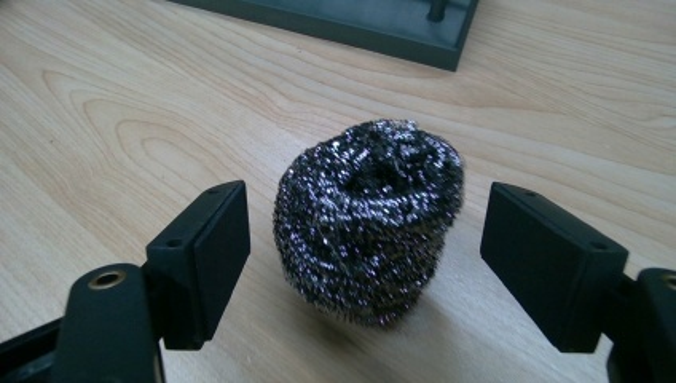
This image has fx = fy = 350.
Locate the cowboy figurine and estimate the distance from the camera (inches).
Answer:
no cowboy figurine visible
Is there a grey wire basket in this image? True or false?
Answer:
false
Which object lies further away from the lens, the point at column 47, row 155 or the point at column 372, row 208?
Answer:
the point at column 47, row 155
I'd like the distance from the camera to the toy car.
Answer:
not in frame
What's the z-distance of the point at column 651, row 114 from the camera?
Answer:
6.7 in
